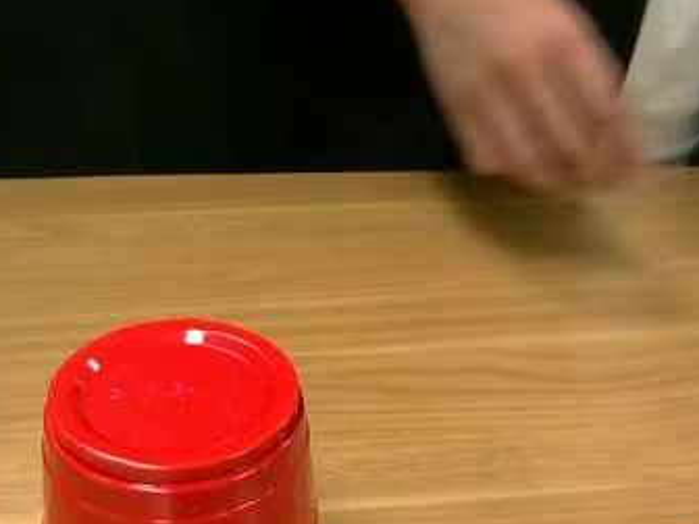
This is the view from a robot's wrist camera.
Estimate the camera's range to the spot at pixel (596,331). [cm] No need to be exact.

45 centimetres.

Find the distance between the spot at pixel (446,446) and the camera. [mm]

354 millimetres.

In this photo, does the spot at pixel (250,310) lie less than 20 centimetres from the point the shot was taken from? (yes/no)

No.

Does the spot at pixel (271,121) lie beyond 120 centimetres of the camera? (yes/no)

No.

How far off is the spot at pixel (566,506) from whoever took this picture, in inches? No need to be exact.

13 inches.

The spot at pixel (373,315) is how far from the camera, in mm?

447 millimetres.

